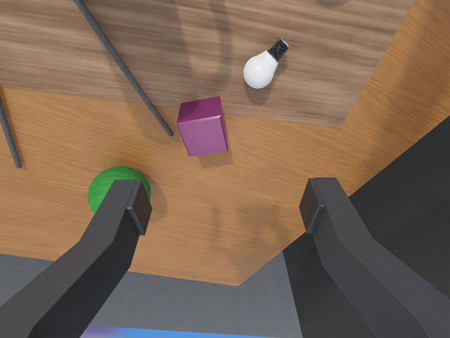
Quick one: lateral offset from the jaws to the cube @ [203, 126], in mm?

18 mm to the left

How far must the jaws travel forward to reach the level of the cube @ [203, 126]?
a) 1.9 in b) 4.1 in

b)

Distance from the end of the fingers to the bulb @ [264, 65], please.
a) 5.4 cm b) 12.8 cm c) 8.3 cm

b)

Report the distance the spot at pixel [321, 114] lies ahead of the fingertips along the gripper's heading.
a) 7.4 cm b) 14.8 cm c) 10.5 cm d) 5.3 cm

b)

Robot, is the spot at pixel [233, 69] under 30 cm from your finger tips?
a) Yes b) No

a)

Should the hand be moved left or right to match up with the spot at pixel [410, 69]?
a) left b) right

b)

